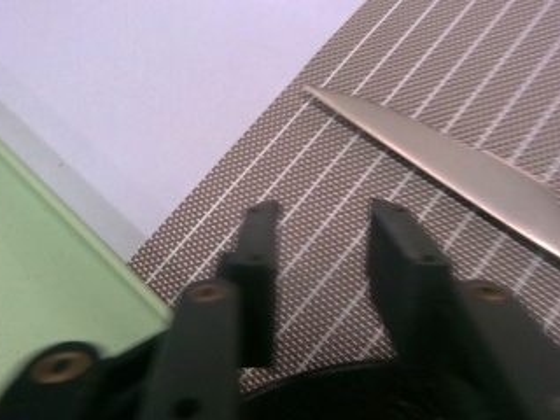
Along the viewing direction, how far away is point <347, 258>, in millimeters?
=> 135 mm
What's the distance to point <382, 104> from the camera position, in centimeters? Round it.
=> 15 cm
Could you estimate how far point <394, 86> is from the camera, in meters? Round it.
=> 0.15 m
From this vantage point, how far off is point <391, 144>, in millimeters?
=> 145 mm
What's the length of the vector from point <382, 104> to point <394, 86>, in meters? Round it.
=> 0.01 m
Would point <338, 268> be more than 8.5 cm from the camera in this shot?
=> yes
